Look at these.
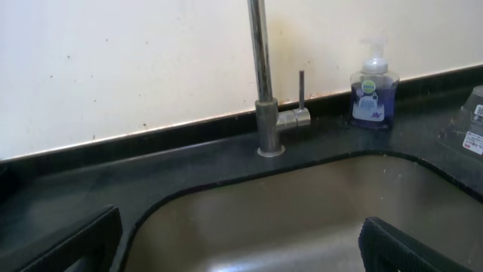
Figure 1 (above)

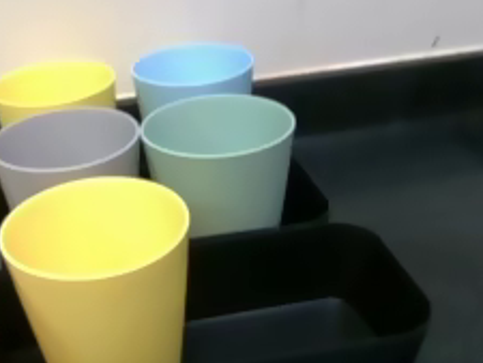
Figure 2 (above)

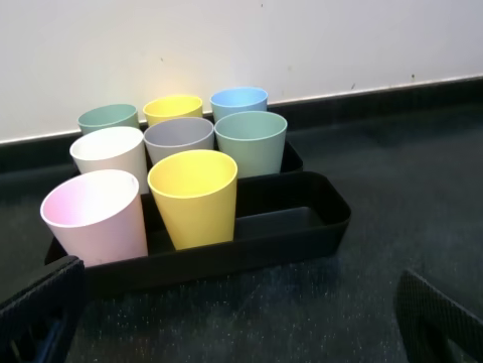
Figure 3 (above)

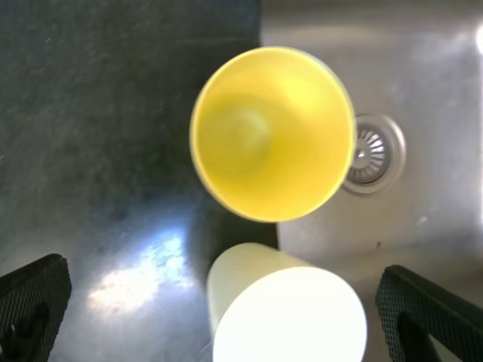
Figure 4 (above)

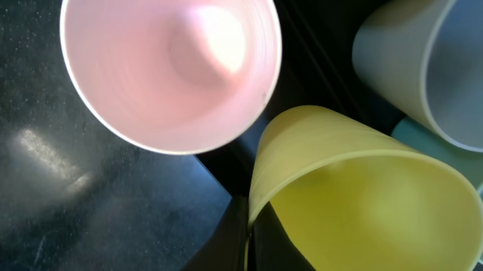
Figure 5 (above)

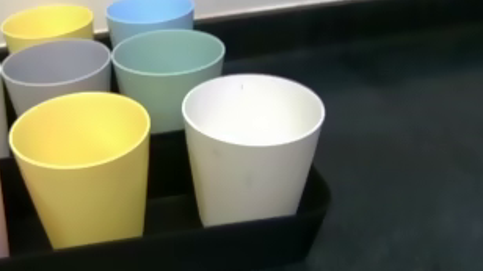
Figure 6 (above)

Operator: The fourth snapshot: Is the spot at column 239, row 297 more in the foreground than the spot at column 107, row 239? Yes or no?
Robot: yes
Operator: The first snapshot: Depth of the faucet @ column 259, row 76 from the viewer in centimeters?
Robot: 30.0
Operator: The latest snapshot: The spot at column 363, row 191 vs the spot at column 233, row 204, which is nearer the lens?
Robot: spot at column 233, row 204
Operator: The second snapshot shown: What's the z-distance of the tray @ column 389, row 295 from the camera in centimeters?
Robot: 33.4
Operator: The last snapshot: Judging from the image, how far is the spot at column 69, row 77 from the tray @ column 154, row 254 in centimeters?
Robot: 17.1
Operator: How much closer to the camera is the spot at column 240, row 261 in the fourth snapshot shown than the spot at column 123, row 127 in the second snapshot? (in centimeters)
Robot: 19.1
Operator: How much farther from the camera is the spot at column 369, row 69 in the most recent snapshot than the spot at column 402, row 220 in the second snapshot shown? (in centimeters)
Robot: 9.8
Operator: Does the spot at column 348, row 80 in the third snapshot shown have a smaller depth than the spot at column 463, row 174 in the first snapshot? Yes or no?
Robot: no
